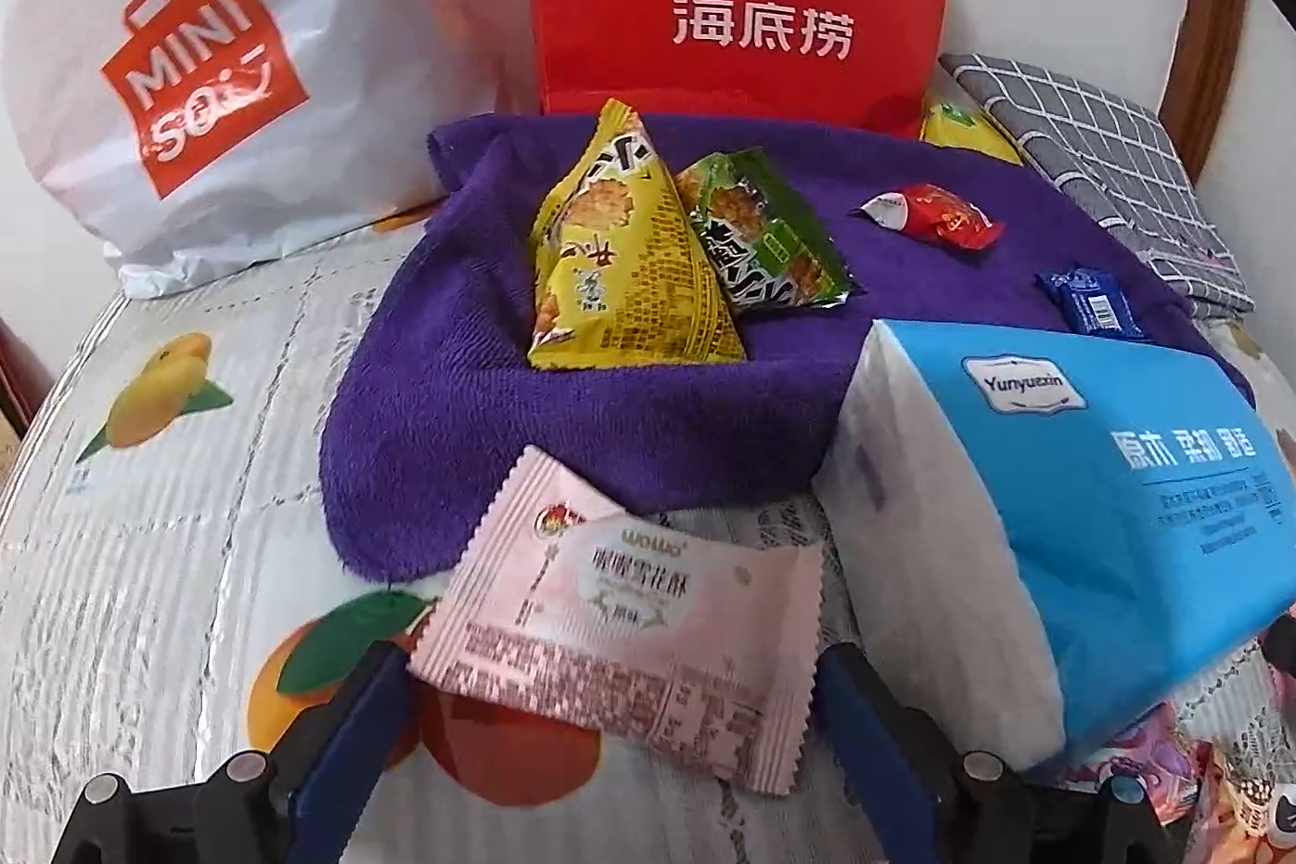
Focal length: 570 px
What's the actual width across the pink packet at (574, 611)?
0.043 meters.

What would the pink packet at (574, 611) measure tip to tip?
0.076 meters.

Hey, which is nearer the camera, the blue plastic-wrapped tissue pack at (1064, 522) or the green snack packet at (770, 251)?
The blue plastic-wrapped tissue pack.

At what distance from the camera does the pink packet at (574, 611) appear?
0.112 meters.

